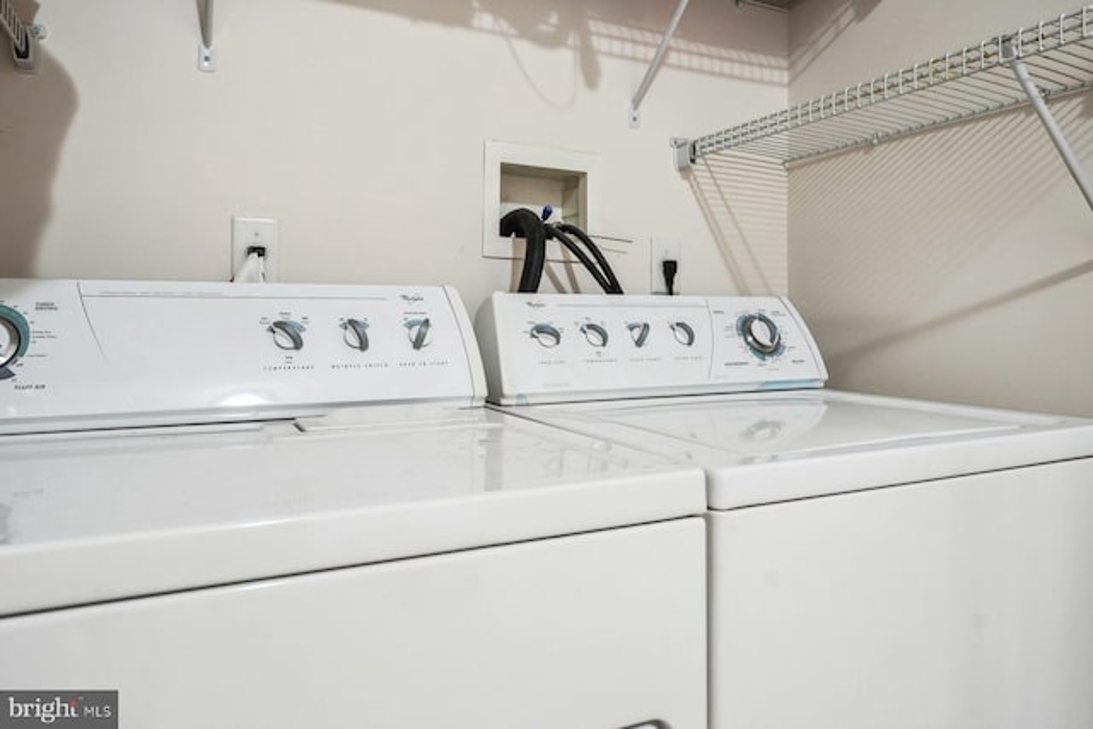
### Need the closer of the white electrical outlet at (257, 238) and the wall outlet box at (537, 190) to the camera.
the white electrical outlet

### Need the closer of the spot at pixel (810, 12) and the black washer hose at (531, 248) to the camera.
the black washer hose at (531, 248)

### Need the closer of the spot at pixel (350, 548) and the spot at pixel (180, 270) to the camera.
the spot at pixel (350, 548)

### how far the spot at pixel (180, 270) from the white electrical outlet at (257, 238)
13 cm

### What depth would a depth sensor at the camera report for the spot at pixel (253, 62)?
135 cm

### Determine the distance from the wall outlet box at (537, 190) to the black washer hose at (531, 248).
24 cm

